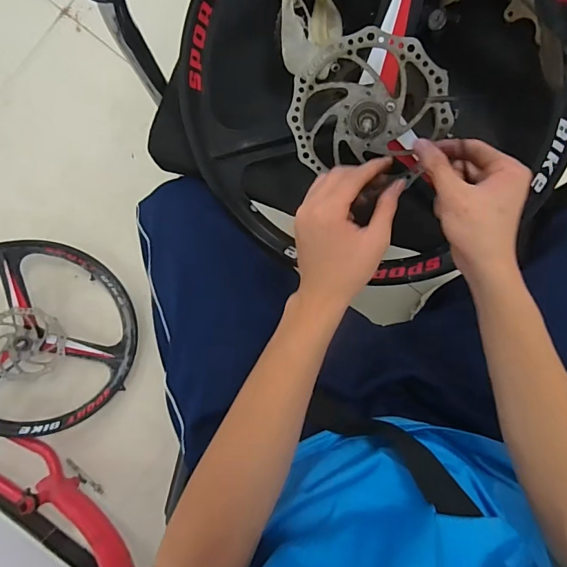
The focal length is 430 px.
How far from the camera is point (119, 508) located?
1.054m

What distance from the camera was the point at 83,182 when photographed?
978 millimetres

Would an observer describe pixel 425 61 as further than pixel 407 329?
No

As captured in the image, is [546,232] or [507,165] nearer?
[507,165]

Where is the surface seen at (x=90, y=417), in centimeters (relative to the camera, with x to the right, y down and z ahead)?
(-42.6, 29.6, 103.8)

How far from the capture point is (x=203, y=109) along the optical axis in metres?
0.471

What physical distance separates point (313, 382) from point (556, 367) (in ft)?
0.654

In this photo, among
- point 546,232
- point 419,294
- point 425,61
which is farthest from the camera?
point 419,294

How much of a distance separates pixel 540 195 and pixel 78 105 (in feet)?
2.961

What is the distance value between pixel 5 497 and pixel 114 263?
52.7 centimetres

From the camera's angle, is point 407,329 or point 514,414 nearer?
point 514,414

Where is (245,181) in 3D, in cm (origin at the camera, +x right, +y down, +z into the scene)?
(-4.2, -12.5, 50.9)

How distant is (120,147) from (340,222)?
786mm

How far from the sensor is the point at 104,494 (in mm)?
1048

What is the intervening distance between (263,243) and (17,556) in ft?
2.869

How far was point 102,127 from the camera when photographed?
938 millimetres

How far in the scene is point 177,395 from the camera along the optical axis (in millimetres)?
486

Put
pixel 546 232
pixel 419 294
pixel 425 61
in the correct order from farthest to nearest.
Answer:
pixel 419 294 > pixel 546 232 > pixel 425 61

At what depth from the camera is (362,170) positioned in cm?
35.6

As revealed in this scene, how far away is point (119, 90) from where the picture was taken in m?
0.902

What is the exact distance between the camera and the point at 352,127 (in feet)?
1.315

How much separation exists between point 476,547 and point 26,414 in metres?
1.074

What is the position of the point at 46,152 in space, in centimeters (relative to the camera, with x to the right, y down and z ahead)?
(-50.1, -28.7, 94.8)
